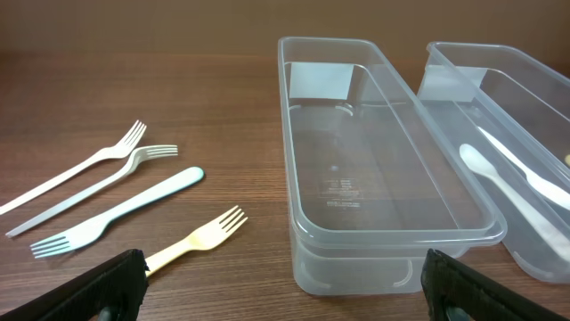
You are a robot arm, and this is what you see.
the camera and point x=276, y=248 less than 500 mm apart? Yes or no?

Yes

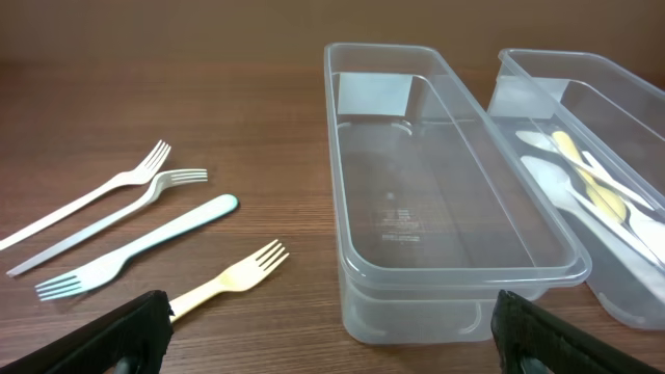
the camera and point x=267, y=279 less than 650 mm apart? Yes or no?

Yes

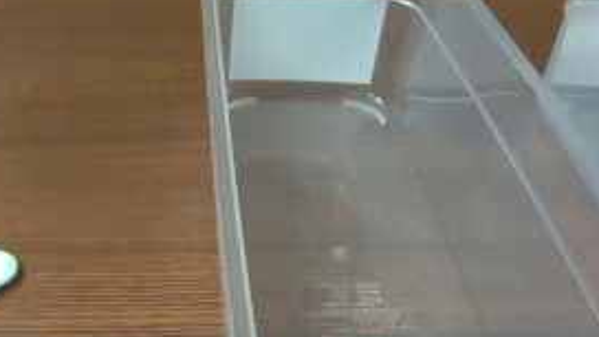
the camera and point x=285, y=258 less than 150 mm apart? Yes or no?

No

